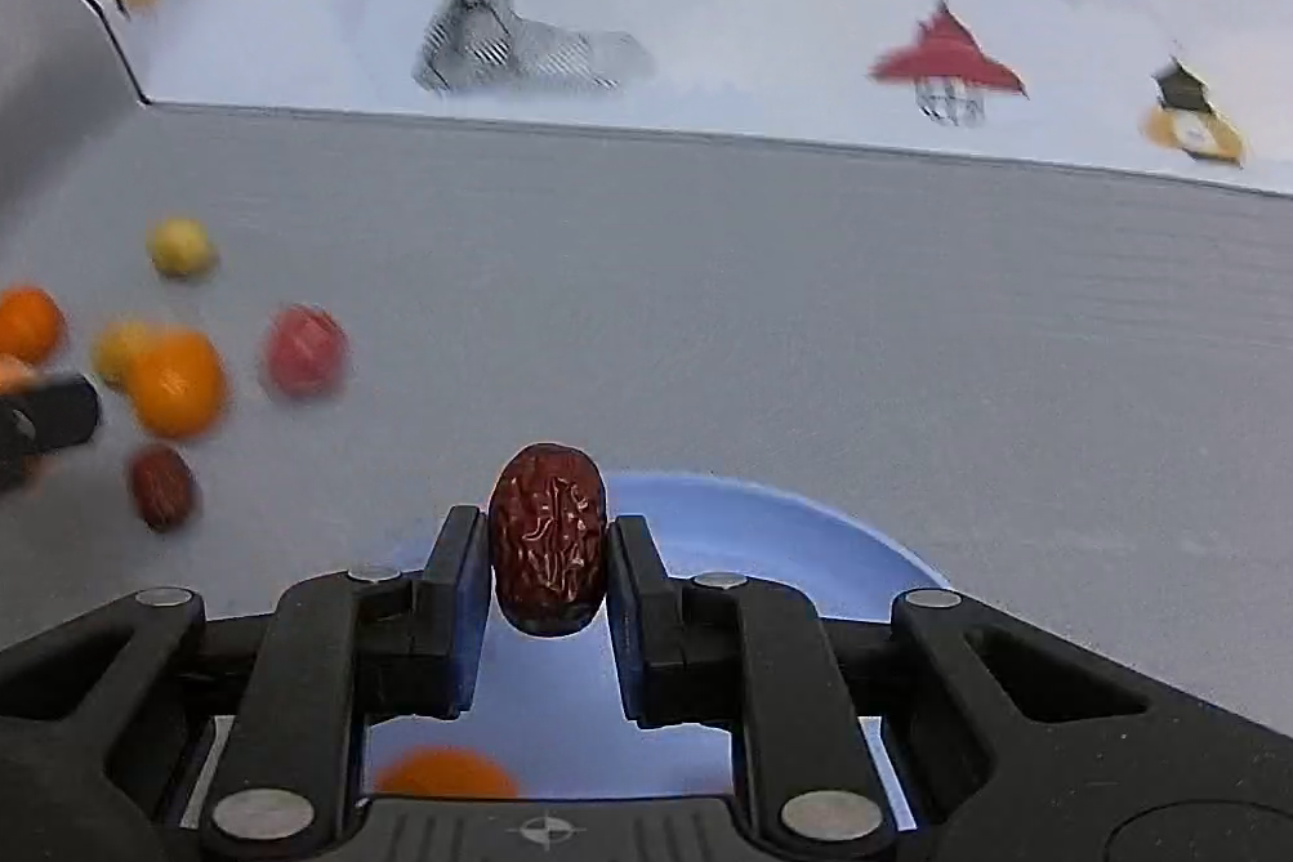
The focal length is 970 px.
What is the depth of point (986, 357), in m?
0.325
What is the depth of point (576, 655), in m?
0.254
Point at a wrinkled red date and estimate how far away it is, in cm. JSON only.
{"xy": [547, 513], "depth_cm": 14.1}
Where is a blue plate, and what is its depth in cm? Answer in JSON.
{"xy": [547, 710], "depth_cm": 24.2}
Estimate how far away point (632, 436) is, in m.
0.318
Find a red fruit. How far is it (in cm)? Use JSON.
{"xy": [303, 344], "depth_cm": 33.1}
